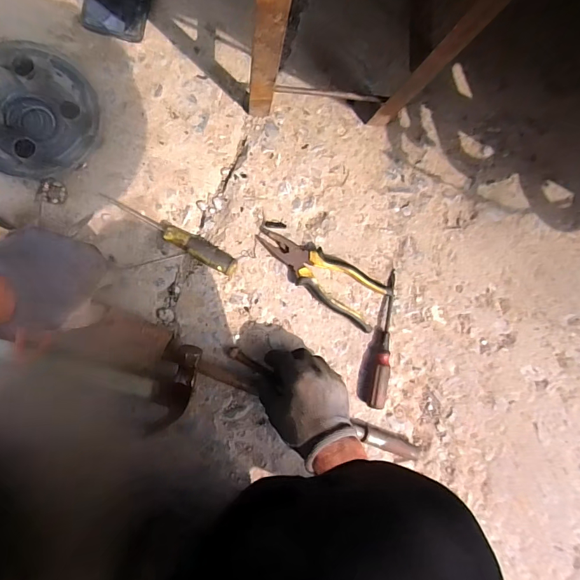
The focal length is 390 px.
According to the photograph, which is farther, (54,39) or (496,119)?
(496,119)

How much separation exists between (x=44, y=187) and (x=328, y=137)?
0.386 meters

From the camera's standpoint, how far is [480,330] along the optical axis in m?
0.597

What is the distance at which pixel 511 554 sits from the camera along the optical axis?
1.984ft

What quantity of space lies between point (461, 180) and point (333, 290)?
269mm

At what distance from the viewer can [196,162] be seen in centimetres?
52.7

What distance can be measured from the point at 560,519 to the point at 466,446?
0.209 meters

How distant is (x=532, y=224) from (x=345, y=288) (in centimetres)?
32.3

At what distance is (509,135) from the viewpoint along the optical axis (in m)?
0.609

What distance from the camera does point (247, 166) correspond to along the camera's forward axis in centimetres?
54.6

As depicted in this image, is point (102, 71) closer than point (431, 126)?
Yes

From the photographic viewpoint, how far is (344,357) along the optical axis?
0.561 meters

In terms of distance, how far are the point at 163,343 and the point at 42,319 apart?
16.2cm

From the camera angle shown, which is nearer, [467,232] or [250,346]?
[250,346]

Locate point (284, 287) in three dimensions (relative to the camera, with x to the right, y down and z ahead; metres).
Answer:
(-0.008, -0.004, 0.547)

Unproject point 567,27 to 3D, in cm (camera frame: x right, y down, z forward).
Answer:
(40.7, -38.6, 56.7)

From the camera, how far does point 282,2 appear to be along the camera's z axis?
1.056 ft

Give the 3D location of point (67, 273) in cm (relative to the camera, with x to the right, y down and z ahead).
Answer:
(-19.2, -1.4, 33.2)

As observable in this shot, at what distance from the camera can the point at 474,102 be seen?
601 mm

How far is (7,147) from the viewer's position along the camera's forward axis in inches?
18.82

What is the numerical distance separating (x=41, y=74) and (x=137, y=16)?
0.492 ft
